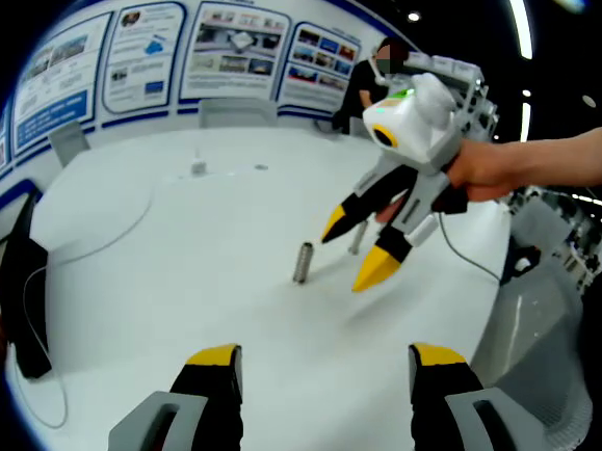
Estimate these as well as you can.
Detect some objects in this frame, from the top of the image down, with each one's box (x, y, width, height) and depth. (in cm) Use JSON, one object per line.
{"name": "wall poster", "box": [278, 23, 82, 89], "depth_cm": 189.8}
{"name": "gray chair", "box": [199, 98, 79, 30], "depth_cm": 87.0}
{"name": "gray chair", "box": [349, 117, 22, 23], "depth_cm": 145.0}
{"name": "metal spring", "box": [348, 220, 20, 35], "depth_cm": 33.6}
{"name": "metal spring", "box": [292, 242, 22, 42], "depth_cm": 23.8}

